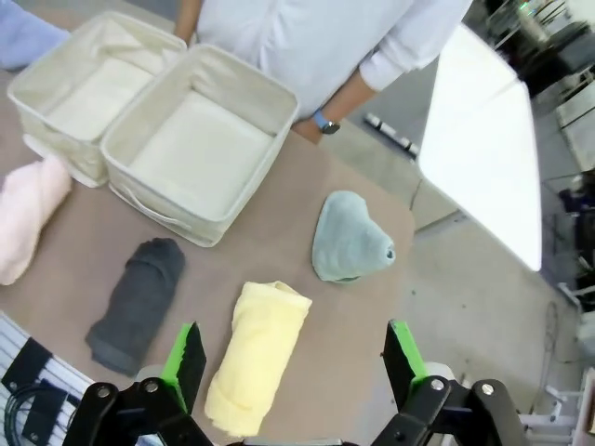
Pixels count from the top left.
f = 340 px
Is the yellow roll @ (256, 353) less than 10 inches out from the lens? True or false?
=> False.
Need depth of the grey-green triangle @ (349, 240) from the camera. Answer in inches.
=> 20.3
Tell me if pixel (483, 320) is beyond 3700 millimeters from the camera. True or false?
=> False.
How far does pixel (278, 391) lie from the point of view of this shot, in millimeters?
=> 520
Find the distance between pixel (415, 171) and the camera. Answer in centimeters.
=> 209.9
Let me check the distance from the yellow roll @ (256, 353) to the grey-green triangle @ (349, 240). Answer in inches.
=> 8.6
